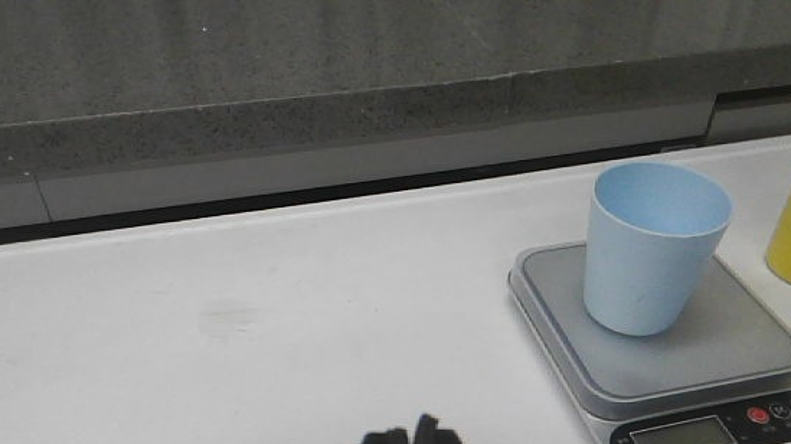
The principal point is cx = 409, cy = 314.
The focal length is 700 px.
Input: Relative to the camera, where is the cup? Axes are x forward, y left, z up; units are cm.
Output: (42.8, -15.1, 5.9)
